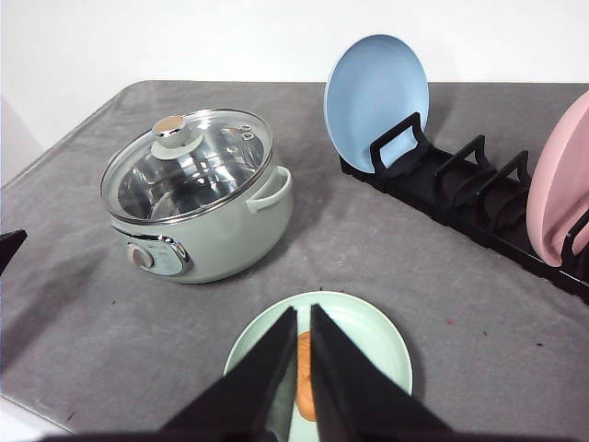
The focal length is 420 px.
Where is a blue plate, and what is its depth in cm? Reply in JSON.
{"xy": [377, 83], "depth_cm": 63.8}
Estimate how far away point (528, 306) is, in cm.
46.8
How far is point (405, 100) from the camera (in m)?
0.661
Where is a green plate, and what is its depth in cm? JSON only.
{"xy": [371, 331], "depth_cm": 47.3}
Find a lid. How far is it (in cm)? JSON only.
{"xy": [199, 166], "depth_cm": 63.8}
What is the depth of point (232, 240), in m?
0.512
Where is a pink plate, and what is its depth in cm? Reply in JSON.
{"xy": [569, 191], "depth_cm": 47.2}
